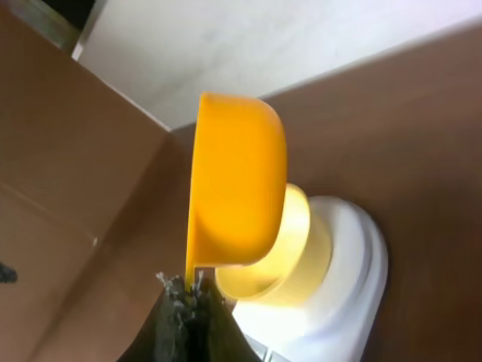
Query: What does the bright yellow scoop measure across (centimetres)?
Result: 2.6 centimeters
Query: length the bright yellow scoop please
Answer in centimetres.
Result: 4.9 centimeters
Query: Say the depth of the bright yellow scoop. Answer in centimetres.
Result: 9.5 centimeters
